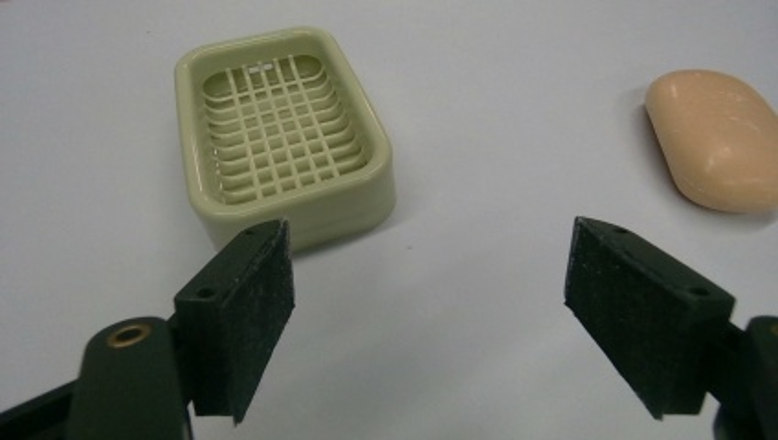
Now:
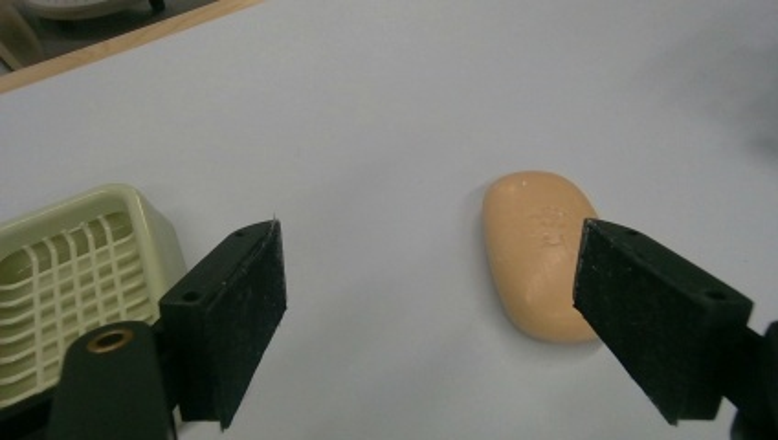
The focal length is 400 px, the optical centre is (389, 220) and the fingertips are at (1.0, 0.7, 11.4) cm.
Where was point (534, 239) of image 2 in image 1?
[714, 115]
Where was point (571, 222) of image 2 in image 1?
[750, 106]
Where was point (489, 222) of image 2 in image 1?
[657, 107]
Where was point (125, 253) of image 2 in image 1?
[314, 93]
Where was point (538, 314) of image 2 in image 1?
[717, 180]
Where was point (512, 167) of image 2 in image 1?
[670, 67]
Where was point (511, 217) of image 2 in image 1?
[683, 100]
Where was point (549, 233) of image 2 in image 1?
[729, 112]
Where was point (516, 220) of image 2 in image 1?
[691, 102]
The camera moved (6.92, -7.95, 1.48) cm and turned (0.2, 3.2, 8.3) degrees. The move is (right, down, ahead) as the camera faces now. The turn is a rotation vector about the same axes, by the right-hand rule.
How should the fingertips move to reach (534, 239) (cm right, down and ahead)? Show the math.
Same point in image 1: (714, 115)
Lens distortion: small
Corrected for the turn = (714, 115) rotated by (-0.2, -3.2, -8.3) degrees = (661, 78)
Parallax in y = 78 - 239 = -161 px
Pixels from centre = 78 - 220 = -142 px
Depth = (focal length × move down - pixels from centre × move ahead) / parallax = (400 × (-7.95) - (-142) × 1.48) / (-161) = (-3180 - (-210.16)) / (-161) = -2969.84 / (-161) = 18.4 cm
Right of the camera = (x - centre x) × depth / focal length = (534 - 389) × 18.4 / 400 = 6.7 cm
Down from the camera = (y - centre y) × depth / focal length = (239 - 220) × 18.4 / 400 = 0.9 cm
Offset = (right, down, depth) - fingertips = (6.7, 0.9, 18.4) - (1.0, 0.7, 11.4) = (5.7, 0.2, 7.0) cm
Between the fingers? no
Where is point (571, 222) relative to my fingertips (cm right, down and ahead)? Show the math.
Same point in image 1: (750, 106)
Lens distortion: small
Corrected for the turn = (750, 106) rotated by (-0.2, -3.2, -8.3) degrees = (692, 66)
Parallax in y = 66 - 222 = -156 px
Pixels from centre = 66 - 220 = -154 px
Depth = (focal length × move down - pixels from centre × move ahead) / parallax = (400 × (-7.95) - (-154) × 1.48) / (-156) = (-3180 - (-227.92)) / (-156) = -2952.08 / (-156) = 18.9 cm
Right of the camera = (x - centre x) × depth / focal length = (571 - 389) × 18.9 / 400 = 8.6 cm
Down from the camera = (y - centre y) × depth / focal length = (222 - 220) × 18.9 / 400 = 0.1 cm
Offset = (right, down, depth) - fingertips = (8.6, 0.1, 18.9) - (1.0, 0.7, 11.4) = (7.6, -0.6, 7.5) cm
Between the fingers? no
